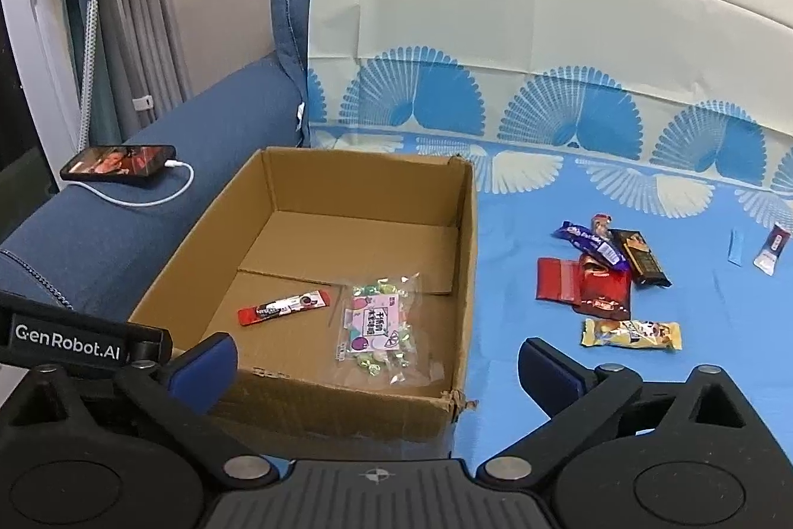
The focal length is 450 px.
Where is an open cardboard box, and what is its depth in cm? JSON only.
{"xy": [469, 265], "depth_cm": 38.3}
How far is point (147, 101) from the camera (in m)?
0.866
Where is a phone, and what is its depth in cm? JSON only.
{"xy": [119, 162], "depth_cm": 48.5}
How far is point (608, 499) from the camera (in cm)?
4.6
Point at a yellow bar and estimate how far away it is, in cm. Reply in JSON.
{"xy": [632, 334], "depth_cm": 42.7}
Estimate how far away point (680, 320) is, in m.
0.451
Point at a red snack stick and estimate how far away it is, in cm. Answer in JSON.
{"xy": [285, 307], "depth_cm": 47.8}
